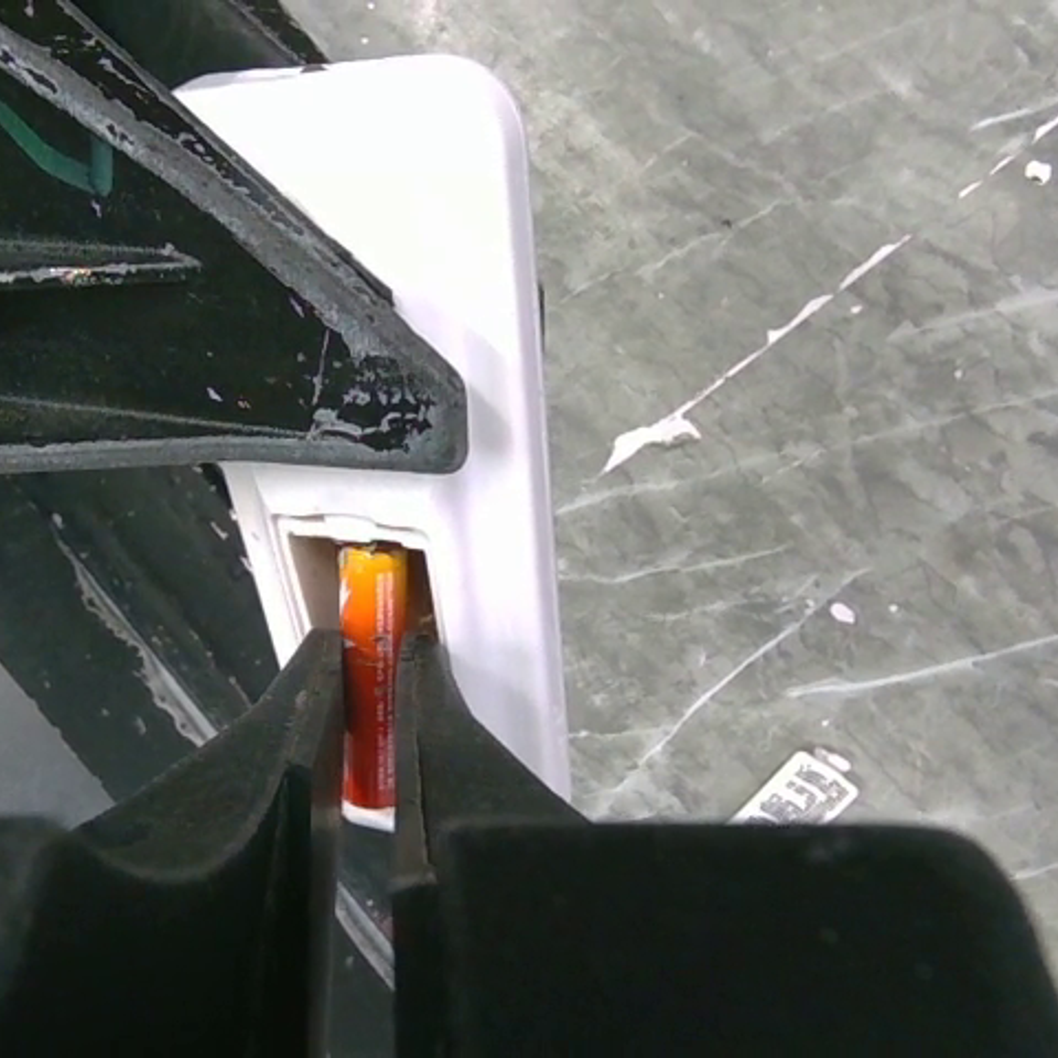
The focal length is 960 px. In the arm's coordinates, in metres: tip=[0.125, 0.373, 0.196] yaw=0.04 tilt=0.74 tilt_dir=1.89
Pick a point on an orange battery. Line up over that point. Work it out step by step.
Orange battery: at (375, 589)
Spot straight below the gripper: (525, 493)
Error right in the image ~ 0.003 m
Error up in the image ~ 0.012 m (measured in the arm's xy plane; from this camera angle, the point appears below the landing spot)
Image right, in the arm's axes = (cos(yaw), sin(yaw)) = (cos(0.04), sin(0.04)) = (0.999, 0.040)
Image up, in the arm's axes = (-sin(yaw), cos(yaw)) = (-0.040, 0.999)
Move = error right * image right + error up * image up = 0.003 * (0.999, 0.040) + 0.012 * (-0.040, 0.999) = (0.003, 0.012) m
Target = tip + move = (0.125, 0.373) + (0.003, 0.012) = (0.128, 0.385) m
Length of the move = sqrt(0.003**2 + 0.012**2) = 0.012 m
Lined up already (within 0.02 m)? 0.012 < 0.02, so yes
